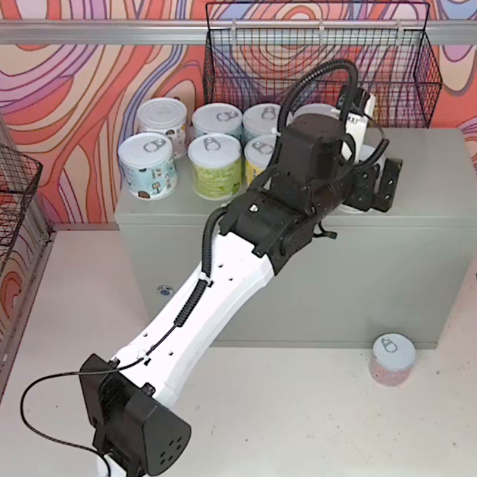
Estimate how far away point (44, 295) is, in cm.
112.6
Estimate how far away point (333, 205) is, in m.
0.65
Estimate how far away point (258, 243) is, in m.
0.55
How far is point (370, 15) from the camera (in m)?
0.93
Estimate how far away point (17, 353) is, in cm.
101.6
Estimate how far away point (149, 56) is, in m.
0.97
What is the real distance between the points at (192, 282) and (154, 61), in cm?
60.9
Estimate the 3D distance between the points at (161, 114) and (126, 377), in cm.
45.8
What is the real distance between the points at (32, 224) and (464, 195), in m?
0.93
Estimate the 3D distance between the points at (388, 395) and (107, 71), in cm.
78.2
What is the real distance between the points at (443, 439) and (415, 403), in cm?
8.4
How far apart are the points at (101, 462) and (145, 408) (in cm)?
13.4
